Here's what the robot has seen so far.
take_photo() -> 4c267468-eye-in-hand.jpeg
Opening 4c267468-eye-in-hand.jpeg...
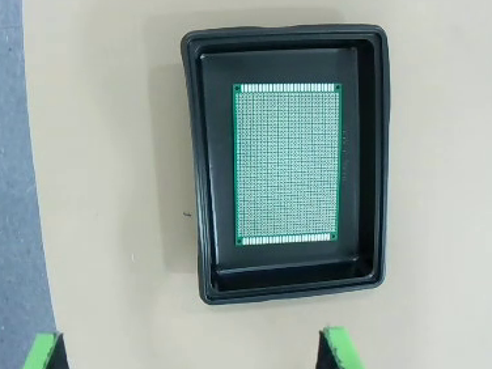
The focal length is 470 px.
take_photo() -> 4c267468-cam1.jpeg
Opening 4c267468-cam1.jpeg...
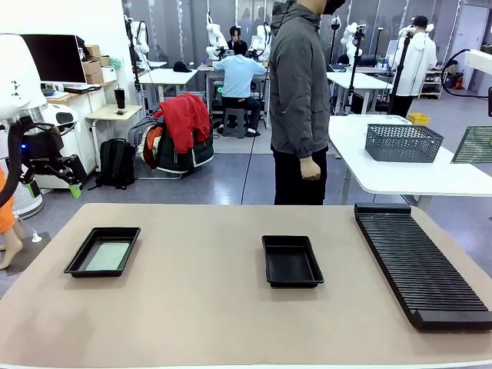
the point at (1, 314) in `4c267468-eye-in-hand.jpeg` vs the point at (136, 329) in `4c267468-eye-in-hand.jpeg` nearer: the point at (136, 329) in `4c267468-eye-in-hand.jpeg`
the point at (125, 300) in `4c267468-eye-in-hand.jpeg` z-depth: 356 mm
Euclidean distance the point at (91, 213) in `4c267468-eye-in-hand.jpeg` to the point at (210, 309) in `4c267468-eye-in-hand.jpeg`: 121 mm
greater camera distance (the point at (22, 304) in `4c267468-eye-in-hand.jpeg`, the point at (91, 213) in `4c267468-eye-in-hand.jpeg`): the point at (22, 304) in `4c267468-eye-in-hand.jpeg`
